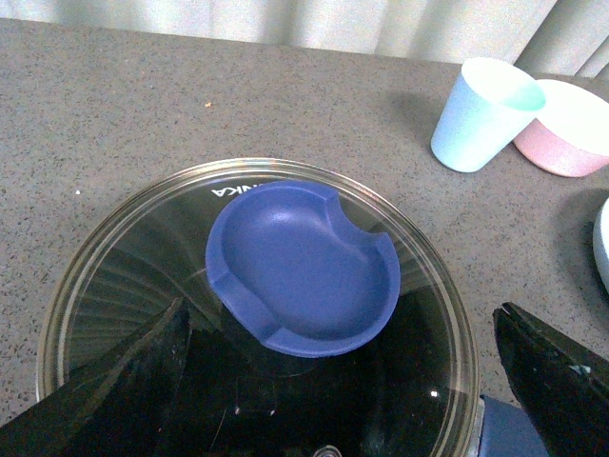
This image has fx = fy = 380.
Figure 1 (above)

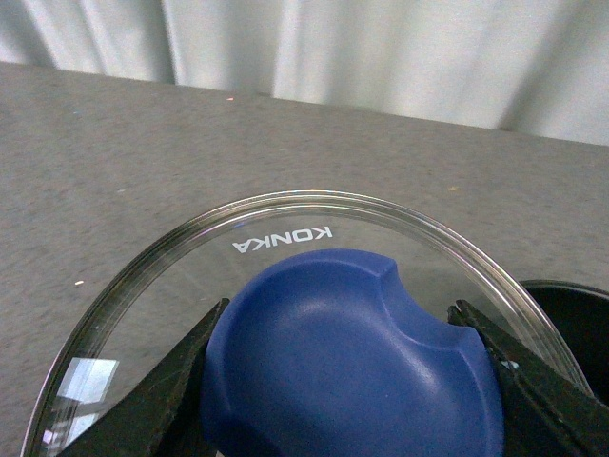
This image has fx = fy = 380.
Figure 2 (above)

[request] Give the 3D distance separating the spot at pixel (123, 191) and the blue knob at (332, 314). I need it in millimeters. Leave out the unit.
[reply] 344
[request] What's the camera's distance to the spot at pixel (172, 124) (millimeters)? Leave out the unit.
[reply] 453
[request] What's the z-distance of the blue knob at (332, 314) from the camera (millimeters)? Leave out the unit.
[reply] 90
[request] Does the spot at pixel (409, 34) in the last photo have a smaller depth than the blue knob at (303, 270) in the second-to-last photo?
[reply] no
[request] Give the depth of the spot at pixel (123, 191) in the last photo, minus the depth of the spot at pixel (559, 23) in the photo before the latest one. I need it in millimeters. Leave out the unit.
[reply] -121
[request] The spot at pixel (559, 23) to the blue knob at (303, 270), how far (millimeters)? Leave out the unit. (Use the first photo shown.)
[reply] 579
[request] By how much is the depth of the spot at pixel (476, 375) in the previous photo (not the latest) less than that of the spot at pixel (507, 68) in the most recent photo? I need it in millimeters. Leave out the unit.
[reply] 251
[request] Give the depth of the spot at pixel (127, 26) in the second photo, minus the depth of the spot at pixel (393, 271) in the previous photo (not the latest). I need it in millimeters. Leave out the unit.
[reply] 313
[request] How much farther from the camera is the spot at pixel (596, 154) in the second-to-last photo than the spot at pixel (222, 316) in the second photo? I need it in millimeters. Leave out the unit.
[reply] 277
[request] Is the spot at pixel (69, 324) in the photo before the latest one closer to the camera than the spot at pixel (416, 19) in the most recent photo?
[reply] yes
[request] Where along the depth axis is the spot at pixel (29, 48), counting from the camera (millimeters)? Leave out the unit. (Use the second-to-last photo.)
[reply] 356
